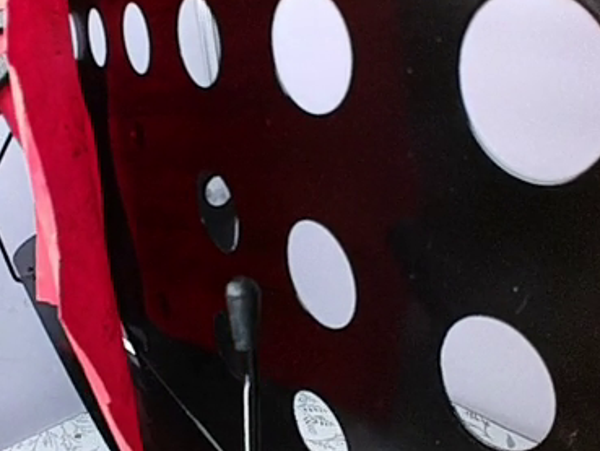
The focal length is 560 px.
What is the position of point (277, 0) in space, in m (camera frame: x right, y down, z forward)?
(-0.004, -0.042, 0.098)

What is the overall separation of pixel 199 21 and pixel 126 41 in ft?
0.176

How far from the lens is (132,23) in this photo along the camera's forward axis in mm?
160

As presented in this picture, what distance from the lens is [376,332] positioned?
99 millimetres

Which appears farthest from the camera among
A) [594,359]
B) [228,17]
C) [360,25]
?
[228,17]

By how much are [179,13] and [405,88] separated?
0.078 meters

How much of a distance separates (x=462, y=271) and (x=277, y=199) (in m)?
0.049

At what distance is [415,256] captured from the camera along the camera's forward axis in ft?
0.283

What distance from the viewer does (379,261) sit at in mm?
94

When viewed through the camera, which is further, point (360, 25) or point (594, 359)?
point (360, 25)

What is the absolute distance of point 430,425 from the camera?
0.300 ft

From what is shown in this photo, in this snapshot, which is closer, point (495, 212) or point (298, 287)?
point (495, 212)

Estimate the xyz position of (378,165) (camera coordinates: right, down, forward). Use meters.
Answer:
(0.013, -0.010, 0.089)

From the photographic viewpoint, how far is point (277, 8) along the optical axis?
0.099 meters

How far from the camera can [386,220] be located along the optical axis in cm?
9.0

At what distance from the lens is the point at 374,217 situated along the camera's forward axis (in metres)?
0.092

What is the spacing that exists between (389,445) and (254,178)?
2.50 inches

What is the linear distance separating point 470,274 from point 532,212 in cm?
1.5

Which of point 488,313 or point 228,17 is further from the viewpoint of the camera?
point 228,17

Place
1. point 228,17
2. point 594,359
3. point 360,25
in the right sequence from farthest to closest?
1. point 228,17
2. point 360,25
3. point 594,359

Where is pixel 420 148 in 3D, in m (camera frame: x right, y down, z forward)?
(0.018, -0.011, 0.080)

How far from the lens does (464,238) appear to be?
0.252ft
